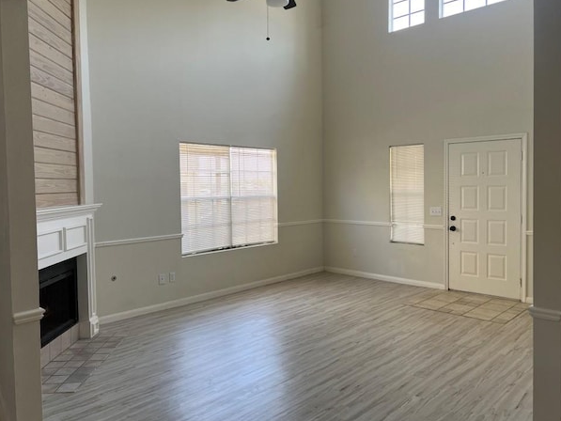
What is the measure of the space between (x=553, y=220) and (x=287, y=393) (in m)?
2.14

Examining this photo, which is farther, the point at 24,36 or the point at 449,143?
the point at 449,143

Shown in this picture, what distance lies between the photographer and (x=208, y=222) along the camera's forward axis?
5.98 meters

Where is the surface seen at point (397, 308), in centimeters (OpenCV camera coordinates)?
(145, 123, 542)

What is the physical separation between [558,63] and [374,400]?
2.40m

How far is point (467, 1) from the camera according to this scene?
5972 millimetres

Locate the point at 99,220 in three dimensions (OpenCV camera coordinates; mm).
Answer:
(-2013, 109, 4809)

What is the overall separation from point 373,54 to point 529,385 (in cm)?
526

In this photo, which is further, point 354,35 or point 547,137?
point 354,35

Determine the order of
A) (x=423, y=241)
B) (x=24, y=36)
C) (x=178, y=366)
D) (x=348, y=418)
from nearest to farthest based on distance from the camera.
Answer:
(x=24, y=36), (x=348, y=418), (x=178, y=366), (x=423, y=241)

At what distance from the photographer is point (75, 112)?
14.3 ft

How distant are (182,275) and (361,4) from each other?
512 cm

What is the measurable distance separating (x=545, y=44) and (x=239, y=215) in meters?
4.74

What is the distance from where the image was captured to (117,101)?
4912 mm

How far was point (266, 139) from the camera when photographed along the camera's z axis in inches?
263

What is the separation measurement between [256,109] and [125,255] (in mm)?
2876

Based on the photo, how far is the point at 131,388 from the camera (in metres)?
3.34

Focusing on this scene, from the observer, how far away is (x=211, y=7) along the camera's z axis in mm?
5852

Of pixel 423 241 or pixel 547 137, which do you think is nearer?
pixel 547 137

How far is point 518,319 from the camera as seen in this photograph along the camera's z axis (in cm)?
492

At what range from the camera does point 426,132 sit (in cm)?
636

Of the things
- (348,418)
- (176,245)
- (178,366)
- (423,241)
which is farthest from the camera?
(423,241)

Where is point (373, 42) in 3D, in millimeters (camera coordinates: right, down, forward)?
(1487, -2681, 6886)
